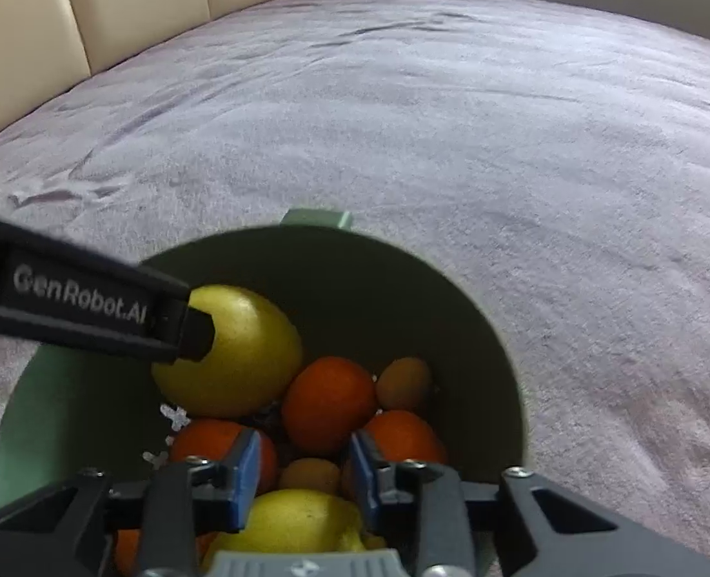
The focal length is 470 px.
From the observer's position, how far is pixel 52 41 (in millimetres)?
819

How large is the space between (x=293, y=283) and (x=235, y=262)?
3.0 cm

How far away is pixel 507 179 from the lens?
387 mm

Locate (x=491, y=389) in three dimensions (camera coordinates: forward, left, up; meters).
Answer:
(0.162, -0.048, -0.034)

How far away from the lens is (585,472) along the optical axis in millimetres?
192

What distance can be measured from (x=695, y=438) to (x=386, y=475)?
0.196m

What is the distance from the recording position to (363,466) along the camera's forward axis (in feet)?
0.352

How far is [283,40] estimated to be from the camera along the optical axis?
0.876 m

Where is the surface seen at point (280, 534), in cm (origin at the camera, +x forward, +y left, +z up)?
(13.7, 2.2, -7.7)

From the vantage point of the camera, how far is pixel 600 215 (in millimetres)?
338

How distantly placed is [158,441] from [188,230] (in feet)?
0.624

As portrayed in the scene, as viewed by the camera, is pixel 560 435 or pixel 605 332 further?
pixel 605 332

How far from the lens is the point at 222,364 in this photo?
18.8cm

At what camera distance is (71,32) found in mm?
854

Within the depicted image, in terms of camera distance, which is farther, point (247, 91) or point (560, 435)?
point (247, 91)

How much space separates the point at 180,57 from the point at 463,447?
3.313ft

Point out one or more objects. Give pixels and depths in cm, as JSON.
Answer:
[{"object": "knobbly lemon", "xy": [295, 521], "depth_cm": 14.1}]

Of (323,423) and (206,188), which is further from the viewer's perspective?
(206,188)
